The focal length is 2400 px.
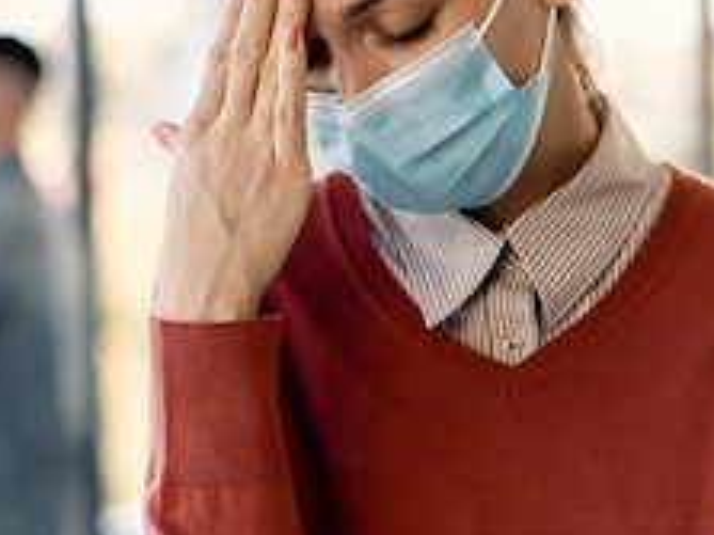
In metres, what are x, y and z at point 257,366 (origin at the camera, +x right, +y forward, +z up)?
(-0.05, 1.31, -0.05)

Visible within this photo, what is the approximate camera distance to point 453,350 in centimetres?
137

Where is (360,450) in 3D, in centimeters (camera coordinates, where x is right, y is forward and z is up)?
(0, 137, -10)

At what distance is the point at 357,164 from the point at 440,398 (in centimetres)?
15

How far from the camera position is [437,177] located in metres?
1.38

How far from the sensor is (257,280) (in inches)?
52.4

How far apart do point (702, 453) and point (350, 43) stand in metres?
0.31

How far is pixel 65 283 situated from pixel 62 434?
28cm

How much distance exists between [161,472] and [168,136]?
0.25 m

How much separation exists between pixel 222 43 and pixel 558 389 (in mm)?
270

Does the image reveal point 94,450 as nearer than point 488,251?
No

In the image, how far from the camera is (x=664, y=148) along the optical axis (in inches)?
369

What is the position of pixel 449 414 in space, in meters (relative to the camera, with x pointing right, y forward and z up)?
(0.05, 1.36, -0.08)

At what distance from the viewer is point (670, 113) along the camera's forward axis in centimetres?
938

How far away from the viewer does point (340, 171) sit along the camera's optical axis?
4.80 feet

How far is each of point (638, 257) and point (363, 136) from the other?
6.9 inches

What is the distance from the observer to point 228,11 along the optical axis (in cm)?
133

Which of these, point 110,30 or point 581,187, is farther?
point 110,30

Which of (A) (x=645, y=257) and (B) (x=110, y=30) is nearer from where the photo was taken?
(A) (x=645, y=257)

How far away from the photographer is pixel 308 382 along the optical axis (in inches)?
54.9

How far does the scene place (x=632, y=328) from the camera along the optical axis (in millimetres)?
1375
